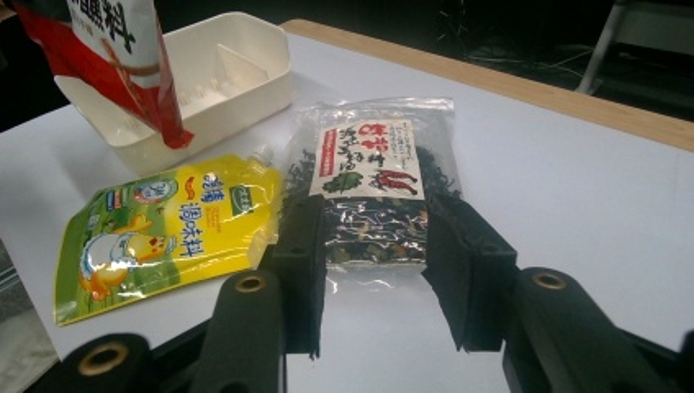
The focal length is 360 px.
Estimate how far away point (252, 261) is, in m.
0.295
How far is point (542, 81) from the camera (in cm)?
166.6
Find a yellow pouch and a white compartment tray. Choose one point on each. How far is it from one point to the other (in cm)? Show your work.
Yellow pouch: at (156, 233), depth: about 30.9 cm
White compartment tray: at (205, 77), depth: about 50.2 cm
Offset across the image: about 20.3 cm
Depth offset = 50.2 - 30.9 = 19.3 cm
Distance = sqrt(offset across the image^2 + depth offset^2) = sqrt(20.3^2 + 19.3^2) = 28.0 cm
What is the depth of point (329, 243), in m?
0.278
